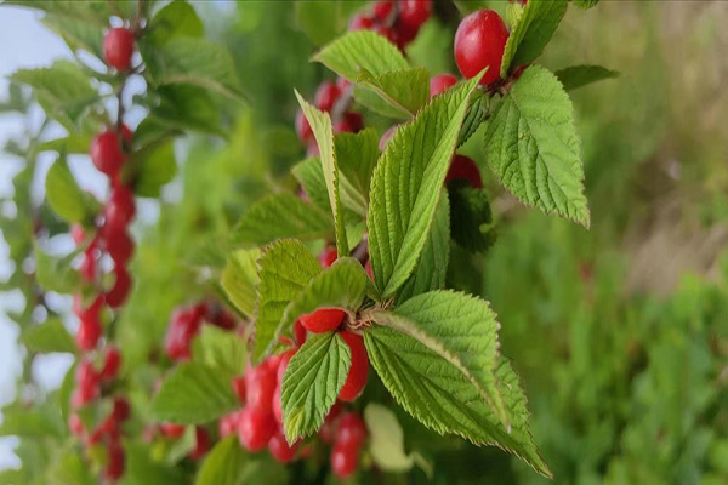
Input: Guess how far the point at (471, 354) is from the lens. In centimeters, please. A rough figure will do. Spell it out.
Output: Eighteen centimetres.
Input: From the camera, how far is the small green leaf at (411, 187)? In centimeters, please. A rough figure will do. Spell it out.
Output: Twenty-one centimetres.
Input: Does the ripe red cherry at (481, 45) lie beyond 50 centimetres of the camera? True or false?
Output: False.
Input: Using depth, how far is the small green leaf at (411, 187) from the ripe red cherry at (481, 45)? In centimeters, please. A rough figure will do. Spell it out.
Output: Four centimetres.
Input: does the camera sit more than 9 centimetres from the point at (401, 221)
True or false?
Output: True.
